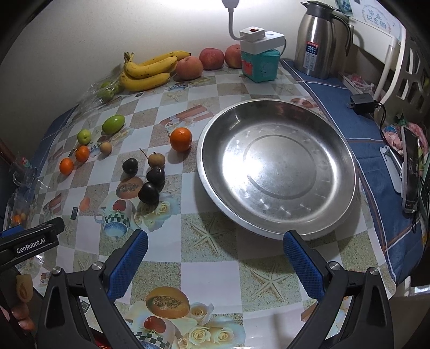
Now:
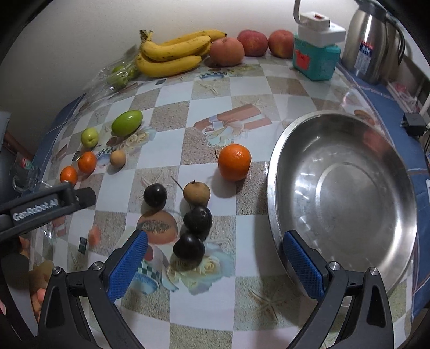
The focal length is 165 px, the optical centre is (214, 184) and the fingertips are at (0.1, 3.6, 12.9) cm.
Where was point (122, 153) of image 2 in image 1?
[109, 144]
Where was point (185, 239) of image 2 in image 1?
[145, 186]
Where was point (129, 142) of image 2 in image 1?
[114, 138]
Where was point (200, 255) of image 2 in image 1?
[155, 197]
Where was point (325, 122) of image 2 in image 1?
[252, 107]
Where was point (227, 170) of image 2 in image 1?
[174, 142]
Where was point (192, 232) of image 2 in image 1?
[151, 182]
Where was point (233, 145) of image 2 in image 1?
[180, 128]
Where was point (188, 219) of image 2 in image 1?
[148, 175]
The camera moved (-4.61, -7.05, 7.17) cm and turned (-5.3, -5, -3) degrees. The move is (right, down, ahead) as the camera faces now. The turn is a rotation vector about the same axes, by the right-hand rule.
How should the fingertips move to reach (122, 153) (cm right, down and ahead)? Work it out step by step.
In image 1: (109, 144)
Lens distortion: too large to triangulate
Depth ≈ 20.4 cm
Right of the camera ≈ -13.0 cm
Down from the camera ≈ -4.3 cm
Offset = (right, down, depth) − fingertips = (-13.0, -4.3, 20.4) − (0.1, 3.6, 12.9) = (-13.1, -7.9, 7.5) cm
Would closing now pinch that exact spot? no
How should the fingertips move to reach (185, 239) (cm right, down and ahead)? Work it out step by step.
In image 1: (145, 186)
Lens distortion: small
Corrected for the turn = (145, 186) rotated by (5.3, 5, 3) degrees = (162, 168)
Shift in y = 168 − 239 = -71 px
Pixels from centre = 168 − 184 = -16 px
Depth = (focal length × move down − pixels from centre × move ahead) ÷ shift = (165 × (-7.05) − (-16) × 7.17) ÷ (-71) = (-1163.25 − (-114.72)) ÷ (-71) = -1048.53 ÷ (-71) = 14.8 cm
Right of the camera ≈ -2.6 cm
Down from the camera ≈ 5.2 cm
Offset = (right, down, depth) − fingertips = (-2.6, 5.2, 14.8) − (0.1, 3.6, 12.9) = (-2.7, 1.6, 1.9) cm
Would closing now pinch that exact spot? no
